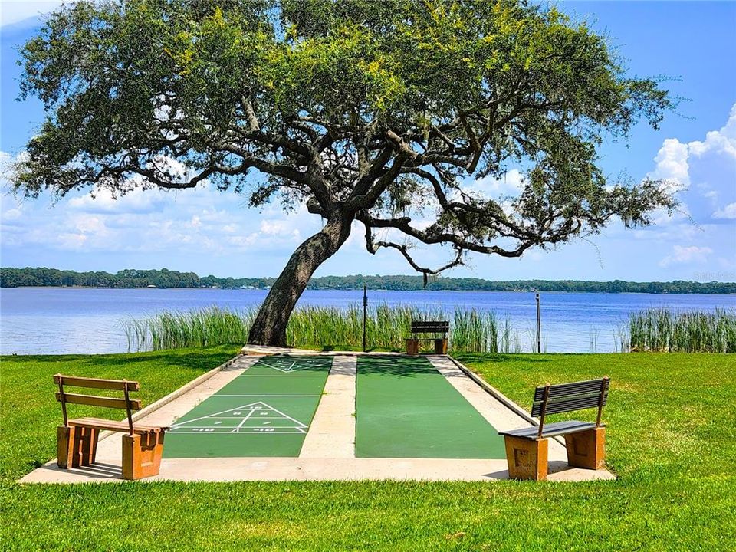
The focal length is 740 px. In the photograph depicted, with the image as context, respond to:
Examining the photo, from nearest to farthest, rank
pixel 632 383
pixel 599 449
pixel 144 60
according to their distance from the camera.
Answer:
pixel 599 449, pixel 632 383, pixel 144 60

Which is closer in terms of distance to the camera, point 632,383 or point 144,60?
point 632,383

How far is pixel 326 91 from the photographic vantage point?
51.9 feet

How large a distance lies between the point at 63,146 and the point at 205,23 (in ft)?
15.7

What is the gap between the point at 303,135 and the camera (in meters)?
21.0

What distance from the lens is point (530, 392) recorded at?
12.3 meters

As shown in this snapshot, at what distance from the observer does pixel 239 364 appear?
16.0m

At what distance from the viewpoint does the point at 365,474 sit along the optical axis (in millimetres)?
6965

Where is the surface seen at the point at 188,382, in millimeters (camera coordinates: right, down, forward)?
(-3072, 1828, 12697)

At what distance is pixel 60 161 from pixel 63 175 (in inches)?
66.5

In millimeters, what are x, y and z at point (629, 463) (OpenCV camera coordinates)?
(2580, 1847, 7319)

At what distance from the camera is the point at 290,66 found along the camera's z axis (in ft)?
50.9

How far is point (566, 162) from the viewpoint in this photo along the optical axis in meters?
18.7

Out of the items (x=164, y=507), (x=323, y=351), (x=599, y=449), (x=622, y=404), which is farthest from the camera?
(x=323, y=351)

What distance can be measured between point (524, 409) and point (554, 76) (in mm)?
7872

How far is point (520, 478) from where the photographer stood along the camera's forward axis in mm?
6808

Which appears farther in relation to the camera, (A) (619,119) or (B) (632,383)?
(A) (619,119)

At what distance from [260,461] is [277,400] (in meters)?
3.76

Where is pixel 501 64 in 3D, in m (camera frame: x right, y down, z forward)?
(2.70, -4.30, 15.08)

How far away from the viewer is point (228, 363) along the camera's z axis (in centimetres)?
1595

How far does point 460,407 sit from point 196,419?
3.72 m

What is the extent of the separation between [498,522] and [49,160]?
1672 centimetres

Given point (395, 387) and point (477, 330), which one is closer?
point (395, 387)
